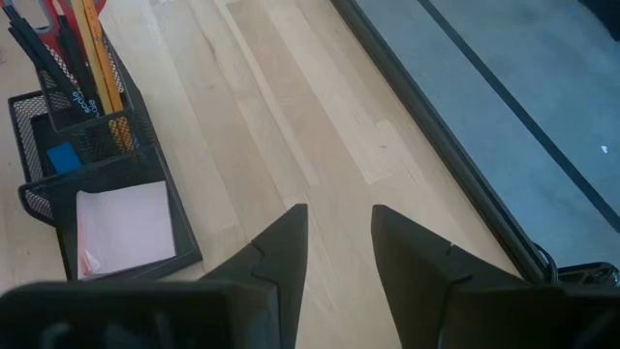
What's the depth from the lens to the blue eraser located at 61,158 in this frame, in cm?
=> Its depth is about 27.8 cm.
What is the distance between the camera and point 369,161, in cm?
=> About 34.4 cm from the camera.
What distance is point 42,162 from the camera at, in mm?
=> Point 42,162 sits about 274 mm away.
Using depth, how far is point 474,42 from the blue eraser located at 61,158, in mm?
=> About 1863 mm.
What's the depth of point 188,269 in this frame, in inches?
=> It's roughly 10.8 in from the lens.
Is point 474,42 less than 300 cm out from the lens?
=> yes
